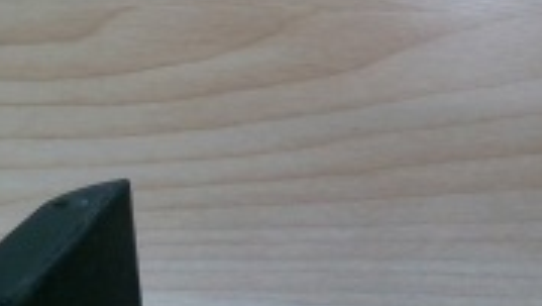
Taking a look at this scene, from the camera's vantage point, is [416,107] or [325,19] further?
[325,19]

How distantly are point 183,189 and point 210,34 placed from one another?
50 millimetres

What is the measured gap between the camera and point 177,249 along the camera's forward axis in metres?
0.15

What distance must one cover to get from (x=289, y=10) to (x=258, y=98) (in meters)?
0.03

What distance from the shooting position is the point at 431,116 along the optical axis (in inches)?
6.19

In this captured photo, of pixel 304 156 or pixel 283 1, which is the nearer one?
pixel 304 156

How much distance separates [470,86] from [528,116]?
1.6 centimetres

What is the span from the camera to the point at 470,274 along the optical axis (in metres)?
0.13

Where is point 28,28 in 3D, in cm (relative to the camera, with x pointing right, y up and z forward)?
(-6.9, 3.6, 19.9)

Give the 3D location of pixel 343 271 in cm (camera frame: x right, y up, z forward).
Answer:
(1.6, -2.5, 13.8)

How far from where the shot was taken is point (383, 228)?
0.466 feet

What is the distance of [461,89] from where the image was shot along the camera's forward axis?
160 millimetres

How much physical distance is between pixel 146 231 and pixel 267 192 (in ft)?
0.09

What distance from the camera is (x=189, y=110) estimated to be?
0.17 metres

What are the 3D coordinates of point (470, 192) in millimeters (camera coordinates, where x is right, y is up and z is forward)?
(45, -9, 143)

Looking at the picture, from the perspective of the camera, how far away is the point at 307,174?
0.505 feet

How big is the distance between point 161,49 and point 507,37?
93 millimetres

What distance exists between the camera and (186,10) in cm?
19.3

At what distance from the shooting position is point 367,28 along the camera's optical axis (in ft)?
0.58

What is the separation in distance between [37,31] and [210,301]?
103 mm
